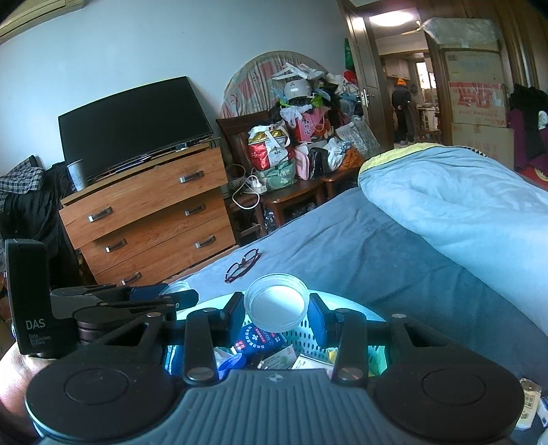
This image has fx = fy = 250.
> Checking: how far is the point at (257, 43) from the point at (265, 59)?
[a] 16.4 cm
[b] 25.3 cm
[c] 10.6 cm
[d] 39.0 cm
[a] 16.4 cm
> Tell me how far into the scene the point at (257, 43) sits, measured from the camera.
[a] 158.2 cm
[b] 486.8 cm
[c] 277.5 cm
[a] 158.2 cm
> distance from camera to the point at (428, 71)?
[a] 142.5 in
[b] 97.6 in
[a] 142.5 in
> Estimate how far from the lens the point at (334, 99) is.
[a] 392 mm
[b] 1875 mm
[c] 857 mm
[b] 1875 mm
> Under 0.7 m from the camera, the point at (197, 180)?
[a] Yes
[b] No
[b] No
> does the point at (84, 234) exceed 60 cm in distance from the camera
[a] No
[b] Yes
[b] Yes
